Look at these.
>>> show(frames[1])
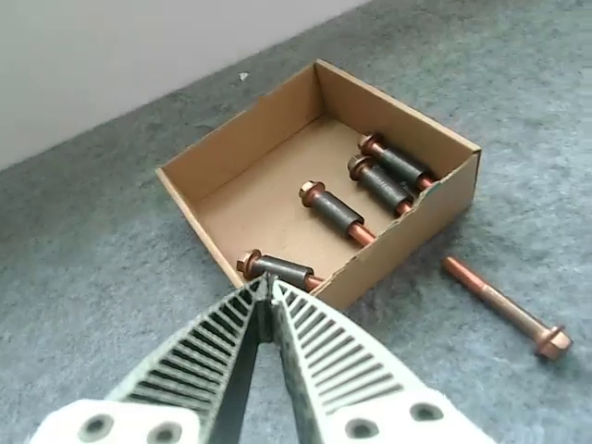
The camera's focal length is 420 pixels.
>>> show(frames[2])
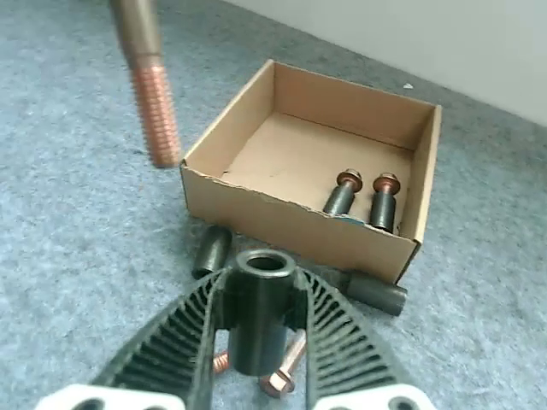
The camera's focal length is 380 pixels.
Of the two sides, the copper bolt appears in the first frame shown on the right.
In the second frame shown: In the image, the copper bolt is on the left.
